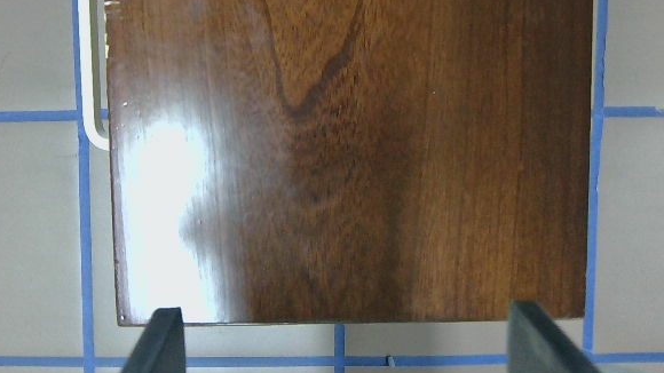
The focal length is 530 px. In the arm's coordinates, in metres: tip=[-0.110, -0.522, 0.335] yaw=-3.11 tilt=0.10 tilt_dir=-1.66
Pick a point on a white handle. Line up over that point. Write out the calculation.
White handle: at (89, 111)
Spot straight below the gripper: (322, 228)
Offset right in the picture ≈ -0.159 m
Offset up in the picture ≈ 0.068 m
Picture right, in the arm's axes = (cos(yaw), sin(yaw)) = (cos(-3.11), sin(-3.11)) = (-1.000, -0.032)
Picture up, in the arm's axes = (-sin(yaw), cos(yaw)) = (0.032, -1.000)
Move = offset right × picture right + offset up × picture up = -0.159 × (-1.000, -0.032) + 0.068 × (0.032, -1.000) = (0.161, -0.063) m
Target = tip + move = (-0.110, -0.522) + (0.161, -0.063) = (0.051, -0.585) m
Distance to move = √(0.161² + (-0.063)²) = 0.173 m
Lined up before the move (within 0.02 m)? 0.173 ≥ 0.02, so no
